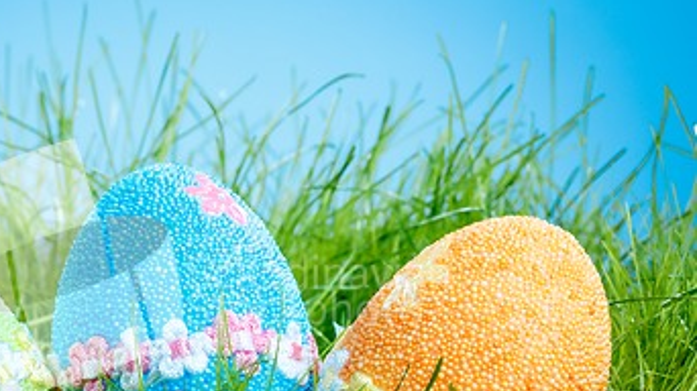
the pink flower at (241,339) breadth = 13 mm
the blue easter egg at (180,314) distance from the pink flower at (241,339) = 13 mm
